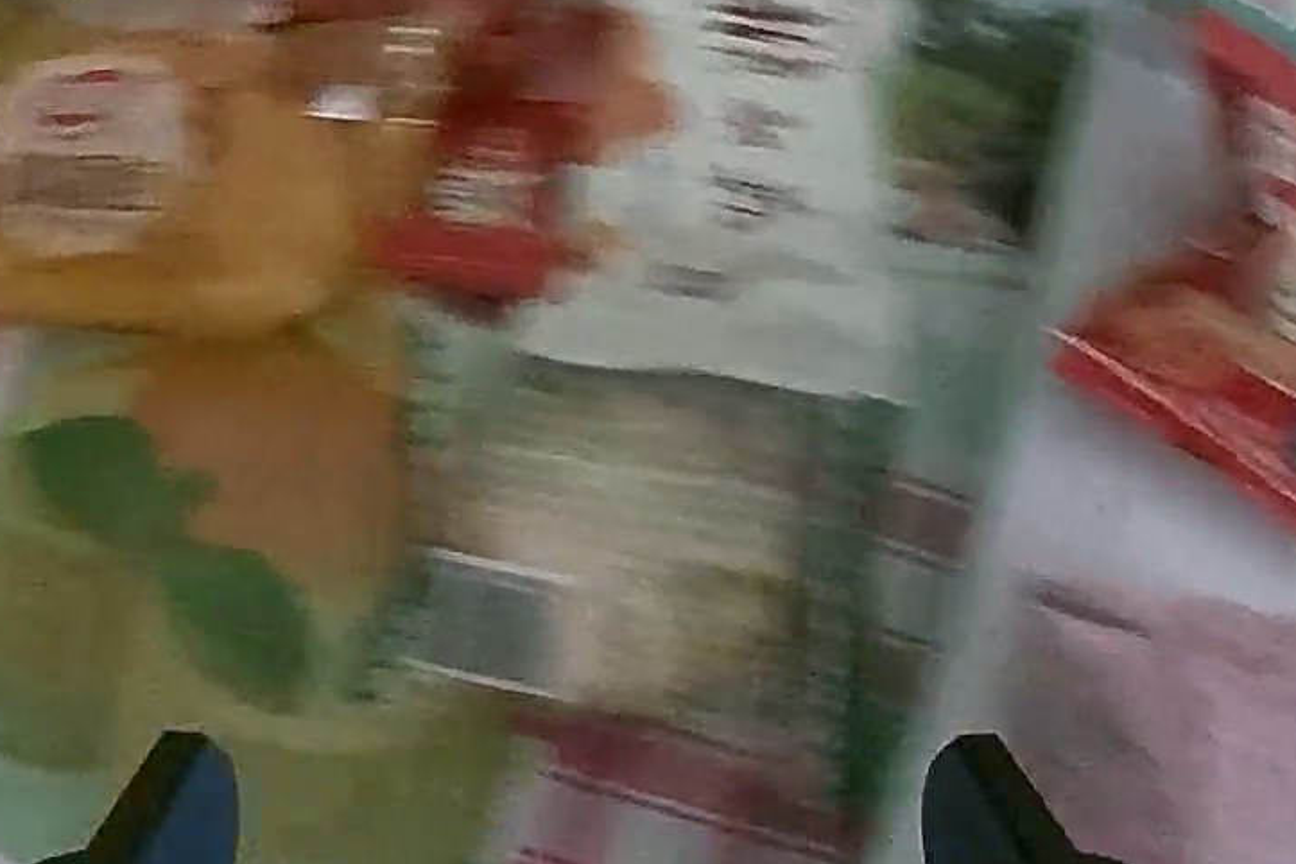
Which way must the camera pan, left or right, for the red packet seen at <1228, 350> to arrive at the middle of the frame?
right

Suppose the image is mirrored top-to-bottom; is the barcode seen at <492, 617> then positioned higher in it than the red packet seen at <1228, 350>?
yes

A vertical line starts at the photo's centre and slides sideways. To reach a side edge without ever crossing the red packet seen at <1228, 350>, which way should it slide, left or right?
left

